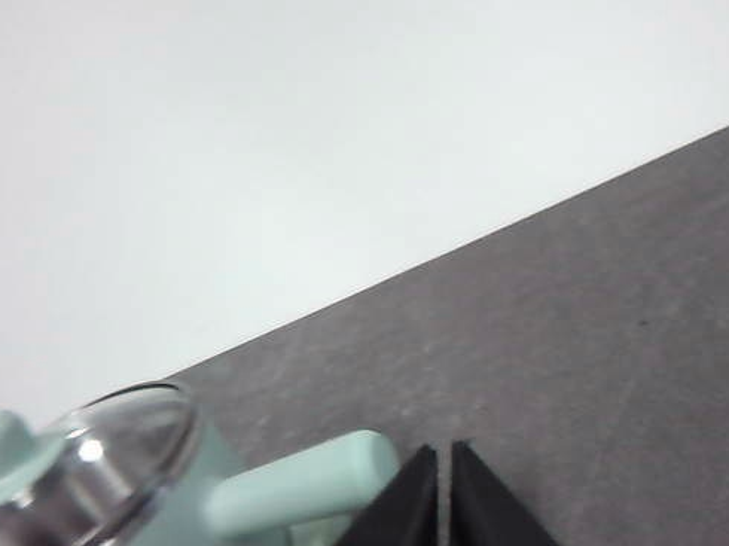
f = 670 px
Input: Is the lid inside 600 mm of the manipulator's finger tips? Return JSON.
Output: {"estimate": true}
